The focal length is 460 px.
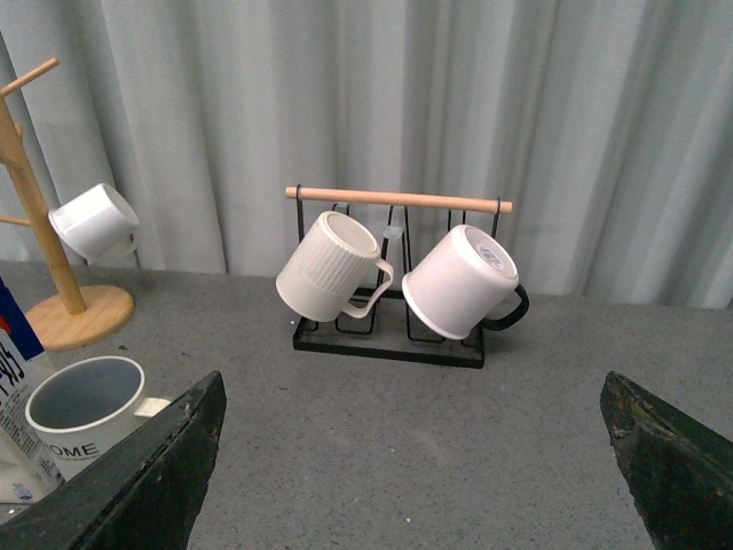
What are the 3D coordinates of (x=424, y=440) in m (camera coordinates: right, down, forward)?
(0.054, 0.153, 0.435)

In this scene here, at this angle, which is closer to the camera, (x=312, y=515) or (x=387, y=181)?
(x=312, y=515)

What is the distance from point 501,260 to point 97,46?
0.550 meters

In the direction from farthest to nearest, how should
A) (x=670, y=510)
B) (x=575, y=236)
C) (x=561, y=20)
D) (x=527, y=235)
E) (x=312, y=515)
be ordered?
(x=527, y=235), (x=575, y=236), (x=561, y=20), (x=312, y=515), (x=670, y=510)

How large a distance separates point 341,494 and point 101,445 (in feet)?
0.629

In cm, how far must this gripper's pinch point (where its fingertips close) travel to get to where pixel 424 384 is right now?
41.5

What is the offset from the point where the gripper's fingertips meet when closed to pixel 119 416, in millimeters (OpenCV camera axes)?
(-191, 78, 233)

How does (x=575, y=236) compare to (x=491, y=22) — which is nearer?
(x=491, y=22)

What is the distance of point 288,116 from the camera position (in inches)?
22.41

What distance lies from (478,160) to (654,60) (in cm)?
23.2

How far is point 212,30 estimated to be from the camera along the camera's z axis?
21.14 inches

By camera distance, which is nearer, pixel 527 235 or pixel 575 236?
pixel 575 236

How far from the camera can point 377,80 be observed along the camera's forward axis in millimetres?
550

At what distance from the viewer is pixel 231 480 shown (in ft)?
1.293

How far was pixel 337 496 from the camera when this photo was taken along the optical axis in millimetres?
382

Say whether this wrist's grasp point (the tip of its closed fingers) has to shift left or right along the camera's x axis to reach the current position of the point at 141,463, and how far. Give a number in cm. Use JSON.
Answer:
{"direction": "left", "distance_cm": 4.3}

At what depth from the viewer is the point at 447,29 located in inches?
21.55

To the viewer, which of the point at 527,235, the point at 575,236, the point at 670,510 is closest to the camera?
the point at 670,510

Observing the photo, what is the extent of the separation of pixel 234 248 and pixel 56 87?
0.297 metres

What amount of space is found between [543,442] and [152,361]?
1.422ft

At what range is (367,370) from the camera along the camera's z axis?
52.1cm

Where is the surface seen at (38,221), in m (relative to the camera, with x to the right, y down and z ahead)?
(-0.372, -0.067, 0.510)

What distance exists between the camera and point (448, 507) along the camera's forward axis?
14.80 inches

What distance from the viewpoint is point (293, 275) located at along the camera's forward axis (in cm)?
48.7

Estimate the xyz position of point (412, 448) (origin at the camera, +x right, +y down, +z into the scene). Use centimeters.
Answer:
(4.3, 15.7, 42.7)

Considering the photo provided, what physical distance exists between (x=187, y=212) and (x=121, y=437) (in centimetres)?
38.3

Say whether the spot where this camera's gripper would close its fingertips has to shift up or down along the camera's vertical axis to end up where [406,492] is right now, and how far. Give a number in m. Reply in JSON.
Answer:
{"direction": "down", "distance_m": 0.158}
